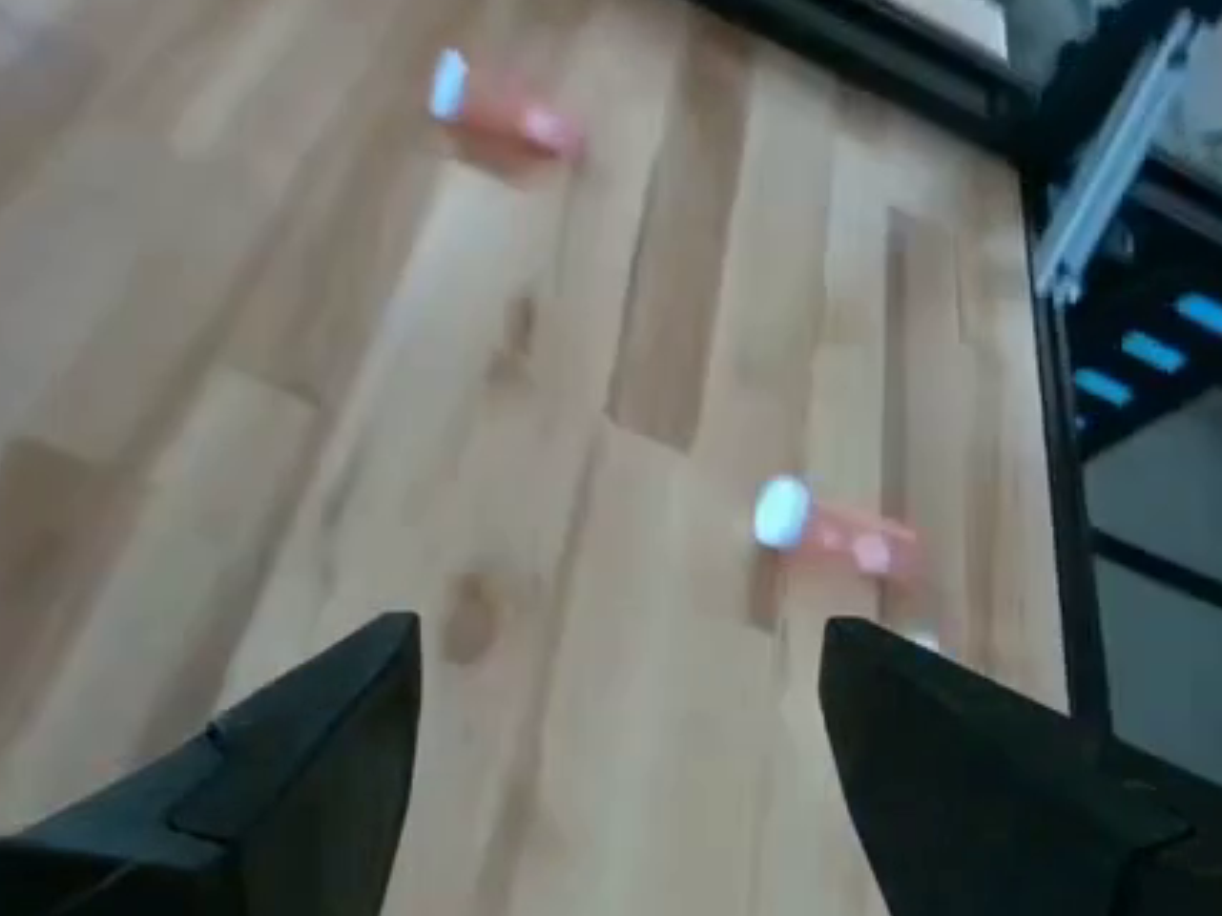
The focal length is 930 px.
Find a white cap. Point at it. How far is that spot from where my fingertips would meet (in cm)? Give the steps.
Where the fingertips would meet: at (642, 663), depth ≈ 11.0 cm
White cap: at (782, 510), depth ≈ 35.8 cm
Forward = object depth - fingertip depth = 35.8 - 11.0 = 24.8 cm
Right of the fingertips ≈ 7.7 cm
Down from the fingertips ≈ -1.5 cm
Total distance = √(forward² + right² + down²) = √(24.8² + 7.7² + (-1.5)²) = 26.0 cm
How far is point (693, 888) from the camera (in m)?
0.292
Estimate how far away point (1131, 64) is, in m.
0.507
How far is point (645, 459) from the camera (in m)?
0.365
